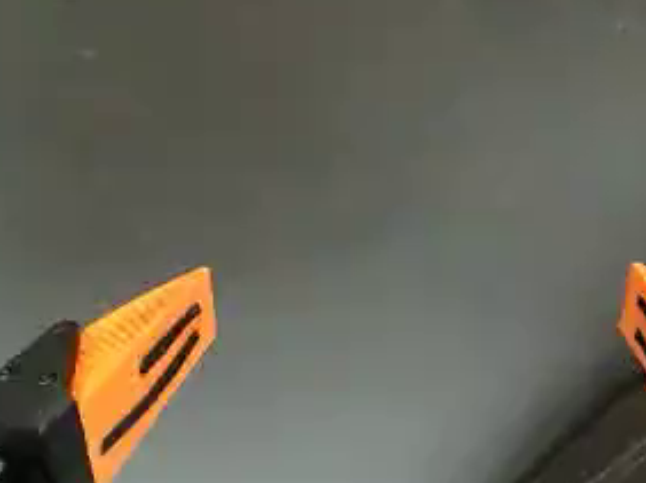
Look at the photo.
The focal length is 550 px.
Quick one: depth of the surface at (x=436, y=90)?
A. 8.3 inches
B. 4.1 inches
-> A.
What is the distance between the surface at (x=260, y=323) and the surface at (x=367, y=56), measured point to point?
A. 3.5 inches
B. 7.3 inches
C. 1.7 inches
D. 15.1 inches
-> B.
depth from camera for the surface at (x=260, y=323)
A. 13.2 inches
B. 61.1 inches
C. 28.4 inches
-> A.
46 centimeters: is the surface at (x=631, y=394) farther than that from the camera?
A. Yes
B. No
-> B.
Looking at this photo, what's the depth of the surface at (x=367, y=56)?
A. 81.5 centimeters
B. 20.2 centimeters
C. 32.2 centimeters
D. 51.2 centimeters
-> B.
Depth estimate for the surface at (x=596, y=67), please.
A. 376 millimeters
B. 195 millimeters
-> B.
